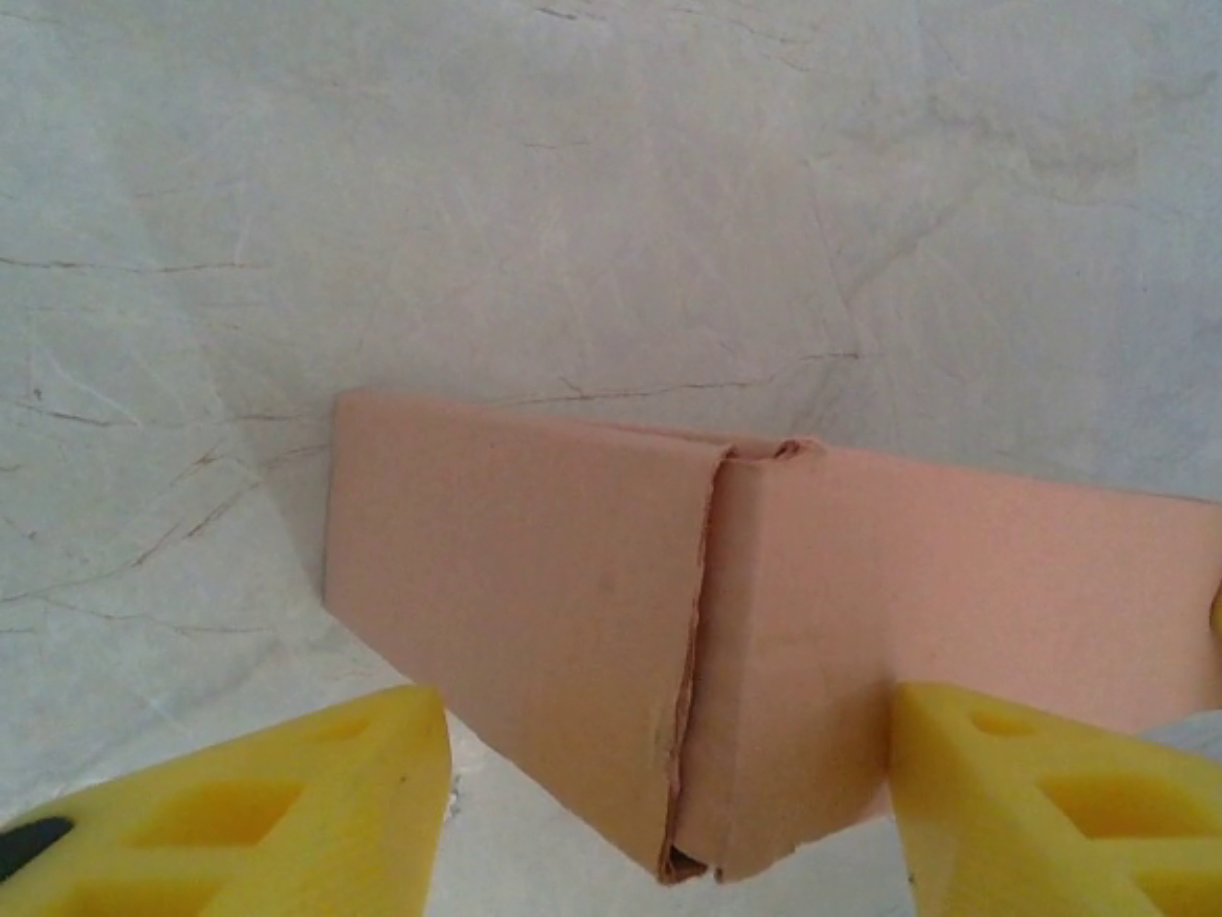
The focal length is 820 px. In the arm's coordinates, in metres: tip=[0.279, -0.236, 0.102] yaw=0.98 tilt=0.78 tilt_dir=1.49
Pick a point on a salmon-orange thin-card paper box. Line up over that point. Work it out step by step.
Salmon-orange thin-card paper box: at (676, 622)
Spot straight below the gripper: (664, 728)
Gap right in the image ≈ -0.008 m
Gap up in the image ≈ 0.017 m
Image right, in the arm's axes = (cos(yaw), sin(yaw)) = (cos(0.98), sin(0.98)) = (0.557, 0.830)
Image up, in the arm's axes = (-sin(yaw), cos(yaw)) = (-0.830, 0.557)
Move = gap right × image right + gap up × image up = -0.008 × (0.557, 0.830) + 0.017 × (-0.830, 0.557) = (-0.019, 0.003) m
Target = tip + move = (0.279, -0.236) + (-0.019, 0.003) = (0.260, -0.233) m
Length of the move = √((-0.019)² + 0.003²) = 0.019 m
Lined up before the move (within 0.02 m)? 0.019 < 0.02, so yes
